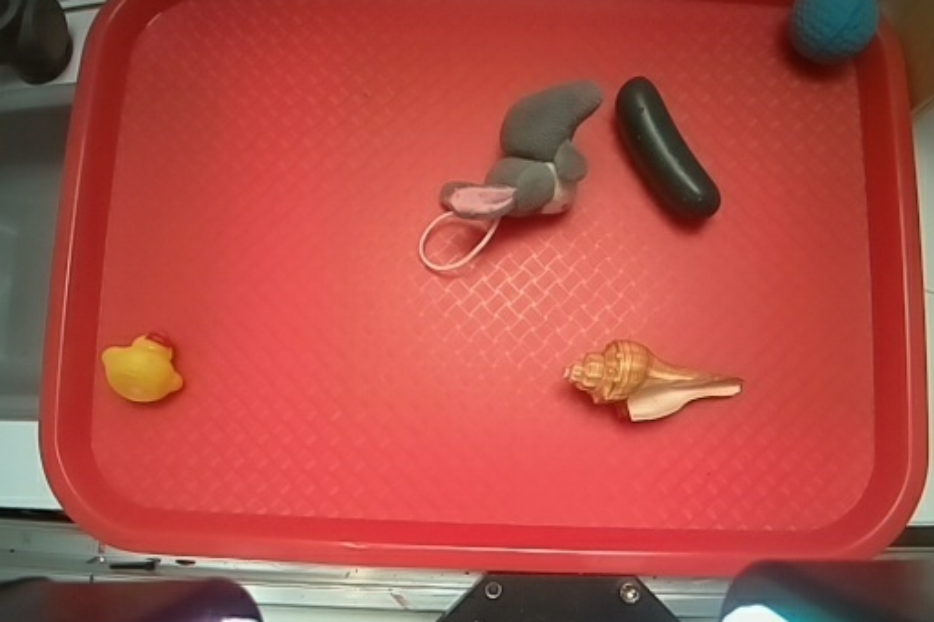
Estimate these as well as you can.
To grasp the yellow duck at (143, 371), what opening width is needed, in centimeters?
roughly 3.4 centimeters

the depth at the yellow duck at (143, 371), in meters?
roughly 0.285 meters

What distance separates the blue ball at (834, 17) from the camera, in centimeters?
roughly 27.7 centimeters

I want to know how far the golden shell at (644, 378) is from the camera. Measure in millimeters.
roughly 280 millimeters

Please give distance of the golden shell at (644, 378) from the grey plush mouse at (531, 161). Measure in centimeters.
roughly 11.4 centimeters

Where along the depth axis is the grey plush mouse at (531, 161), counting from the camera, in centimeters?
roughly 27.7 centimeters

